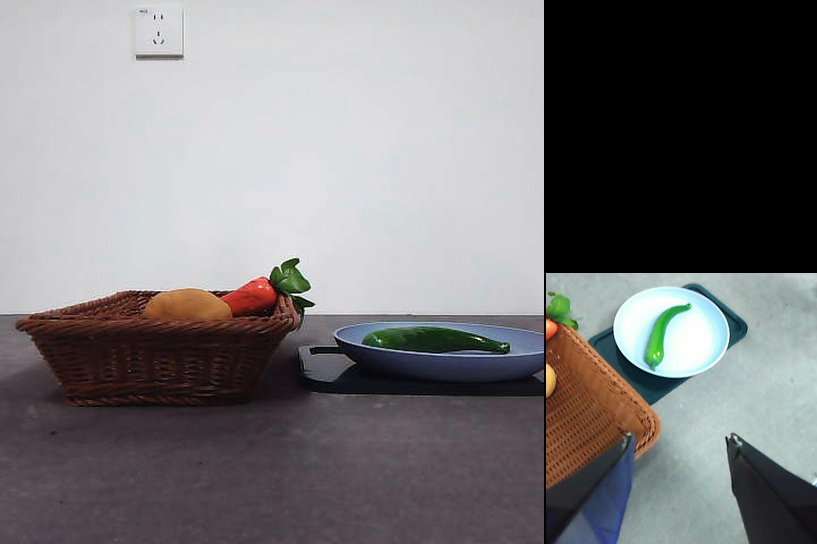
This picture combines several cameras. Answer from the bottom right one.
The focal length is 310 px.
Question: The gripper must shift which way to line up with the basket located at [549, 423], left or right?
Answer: Left!

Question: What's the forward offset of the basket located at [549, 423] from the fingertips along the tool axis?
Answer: The basket located at [549, 423] is 27.4cm ahead.

